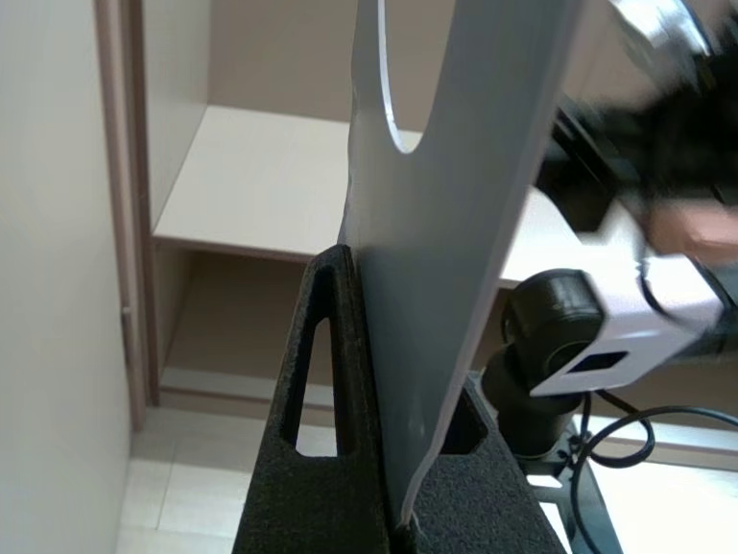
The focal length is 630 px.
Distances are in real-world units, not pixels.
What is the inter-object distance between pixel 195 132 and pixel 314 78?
0.268 meters

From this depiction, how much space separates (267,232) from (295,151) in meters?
0.279

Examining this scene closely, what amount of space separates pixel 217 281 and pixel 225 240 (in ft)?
1.393

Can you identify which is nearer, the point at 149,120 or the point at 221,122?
the point at 149,120

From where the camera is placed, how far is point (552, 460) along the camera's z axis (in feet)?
1.828

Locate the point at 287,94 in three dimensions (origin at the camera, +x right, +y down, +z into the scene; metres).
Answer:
(-0.170, -0.374, 1.278)

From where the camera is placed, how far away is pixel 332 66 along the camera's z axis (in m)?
1.246

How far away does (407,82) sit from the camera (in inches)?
48.50

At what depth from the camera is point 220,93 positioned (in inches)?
49.87

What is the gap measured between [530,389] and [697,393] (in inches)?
39.80

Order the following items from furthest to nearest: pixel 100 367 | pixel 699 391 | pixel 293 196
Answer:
1. pixel 699 391
2. pixel 293 196
3. pixel 100 367

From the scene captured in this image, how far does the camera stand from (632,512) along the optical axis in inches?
44.84

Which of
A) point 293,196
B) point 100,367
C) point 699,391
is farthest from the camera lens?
point 699,391

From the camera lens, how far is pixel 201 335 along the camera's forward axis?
1210mm

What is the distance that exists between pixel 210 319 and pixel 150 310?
270 mm

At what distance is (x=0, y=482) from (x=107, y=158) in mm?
422

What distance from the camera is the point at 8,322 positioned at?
47.0 cm

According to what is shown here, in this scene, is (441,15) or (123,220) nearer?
(123,220)

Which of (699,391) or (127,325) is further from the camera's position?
(699,391)

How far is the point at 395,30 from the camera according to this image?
46.56 inches

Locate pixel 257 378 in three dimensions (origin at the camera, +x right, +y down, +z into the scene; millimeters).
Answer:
(-214, 194, 1169)

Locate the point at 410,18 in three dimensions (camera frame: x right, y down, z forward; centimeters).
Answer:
(7.3, -48.2, 118.7)

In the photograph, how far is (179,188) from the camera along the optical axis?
3.335 ft
